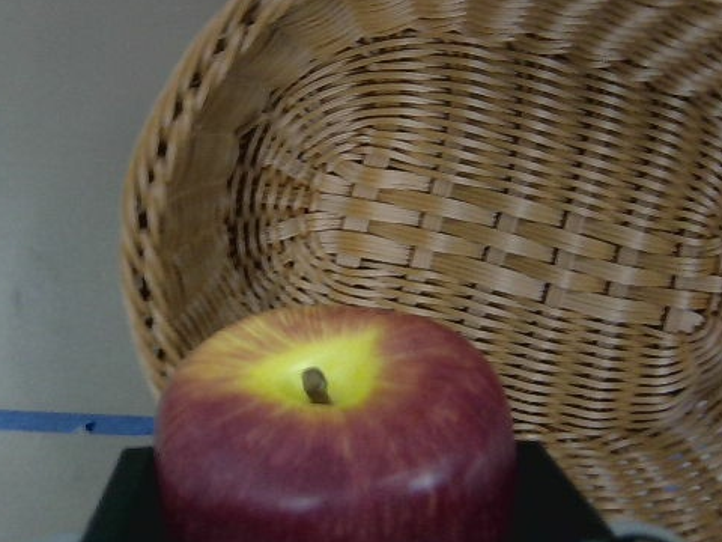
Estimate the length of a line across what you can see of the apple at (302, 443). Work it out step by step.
True size: about 7.0 cm
Opposite edges: (154, 443), (515, 443)
Apparent size = 515 - 154 = 361 px
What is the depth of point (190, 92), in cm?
24.1
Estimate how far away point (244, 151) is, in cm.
30.4
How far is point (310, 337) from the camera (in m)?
0.15
